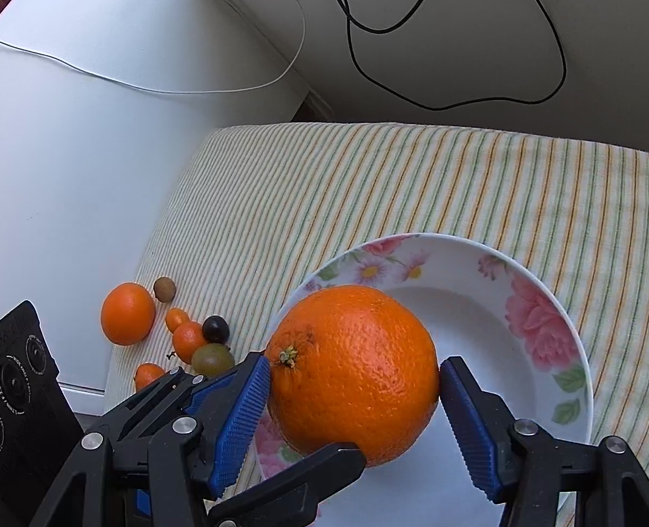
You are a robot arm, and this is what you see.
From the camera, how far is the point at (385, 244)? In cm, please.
16.9 cm.
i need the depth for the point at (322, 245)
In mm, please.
237 mm.
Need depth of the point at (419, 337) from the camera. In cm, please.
11.3 cm.
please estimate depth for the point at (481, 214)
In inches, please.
7.0 in.
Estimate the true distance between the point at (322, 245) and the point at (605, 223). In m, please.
0.186 m.
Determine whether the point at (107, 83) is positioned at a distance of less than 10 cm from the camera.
No.
